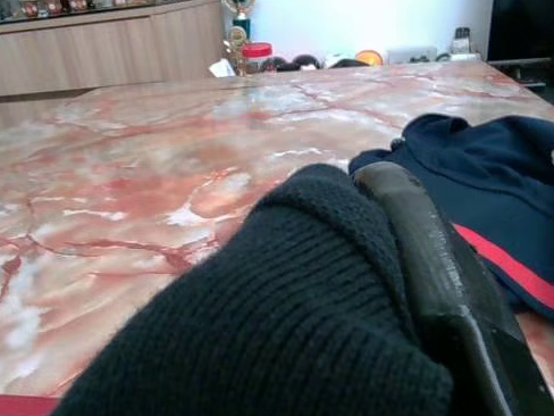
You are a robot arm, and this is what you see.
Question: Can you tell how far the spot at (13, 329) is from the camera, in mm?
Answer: approx. 295 mm

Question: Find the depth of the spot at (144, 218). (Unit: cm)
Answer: approx. 42.5 cm

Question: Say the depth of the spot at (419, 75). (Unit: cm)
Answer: approx. 80.5 cm

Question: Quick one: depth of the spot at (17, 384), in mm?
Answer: approx. 250 mm

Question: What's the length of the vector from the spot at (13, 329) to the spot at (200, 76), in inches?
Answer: approx. 42.0 in

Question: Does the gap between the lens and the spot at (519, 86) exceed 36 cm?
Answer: yes

